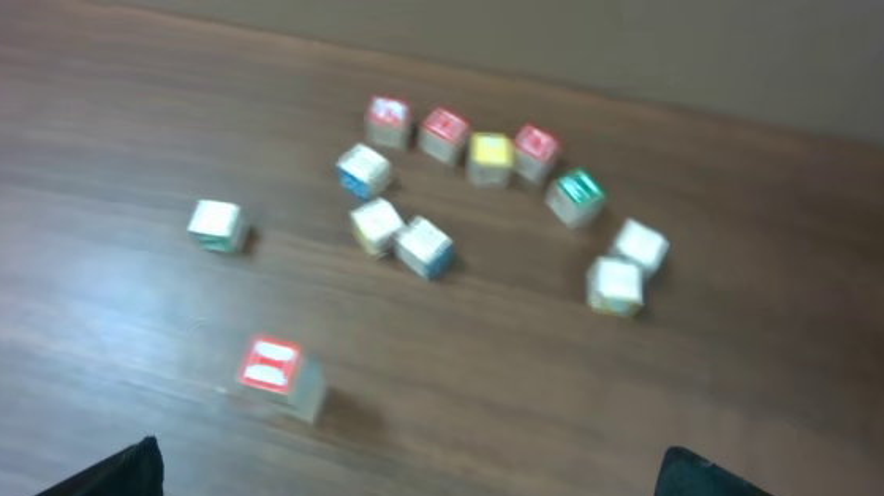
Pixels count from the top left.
To pass between the green-marked cube near [574, 199] and the blue-marked cube near [362, 168] without going around either, which side of the blue-marked cube near [362, 168] should the fingers skim past, right or left?
right

Does a push to the right in the image carry the green-marked cube near [574, 199] away from or toward the blue-marked cube near [362, 168]?
away from

